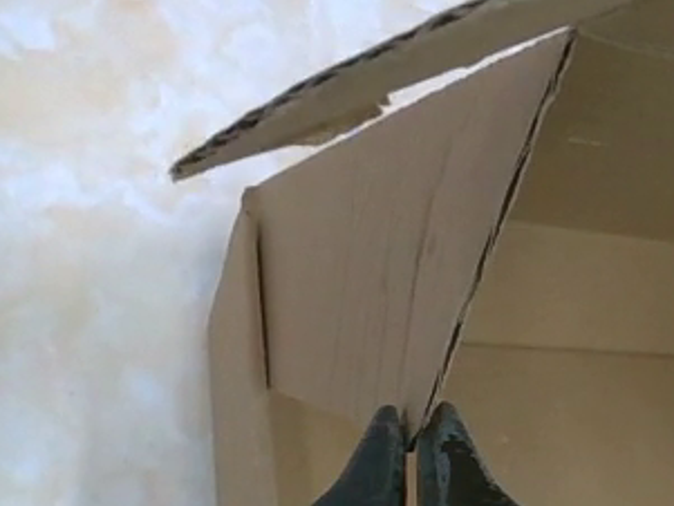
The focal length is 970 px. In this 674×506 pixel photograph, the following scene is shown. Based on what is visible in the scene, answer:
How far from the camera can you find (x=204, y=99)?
36.7 centimetres

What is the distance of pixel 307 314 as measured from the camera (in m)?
0.211

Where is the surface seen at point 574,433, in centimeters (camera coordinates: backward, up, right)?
(-33.7, -6.4, 8.5)

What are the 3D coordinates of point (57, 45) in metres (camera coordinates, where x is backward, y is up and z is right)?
(-0.358, 0.073, -0.099)

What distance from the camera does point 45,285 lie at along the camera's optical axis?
317 millimetres

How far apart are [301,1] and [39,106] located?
0.118 m

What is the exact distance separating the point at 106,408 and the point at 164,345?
2.8cm

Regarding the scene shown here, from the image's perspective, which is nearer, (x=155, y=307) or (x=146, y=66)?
(x=155, y=307)

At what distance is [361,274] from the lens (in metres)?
0.180

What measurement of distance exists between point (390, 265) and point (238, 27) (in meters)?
0.244

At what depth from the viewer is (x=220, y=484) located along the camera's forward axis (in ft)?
0.957

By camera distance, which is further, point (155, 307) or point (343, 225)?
point (155, 307)

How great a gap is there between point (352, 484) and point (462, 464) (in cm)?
1.4

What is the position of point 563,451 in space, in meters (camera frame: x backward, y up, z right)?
(-0.333, -0.070, 0.080)

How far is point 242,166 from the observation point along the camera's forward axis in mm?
358

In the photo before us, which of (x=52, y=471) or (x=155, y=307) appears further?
(x=155, y=307)

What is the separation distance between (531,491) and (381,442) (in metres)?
0.216

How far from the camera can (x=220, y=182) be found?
0.353m

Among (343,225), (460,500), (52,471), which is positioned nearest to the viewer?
(460,500)

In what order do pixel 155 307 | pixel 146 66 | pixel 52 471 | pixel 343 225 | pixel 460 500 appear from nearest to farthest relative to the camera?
pixel 460 500
pixel 343 225
pixel 52 471
pixel 155 307
pixel 146 66

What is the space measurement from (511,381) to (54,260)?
0.524 ft

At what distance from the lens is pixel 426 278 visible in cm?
14.7

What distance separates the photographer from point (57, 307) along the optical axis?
314 mm
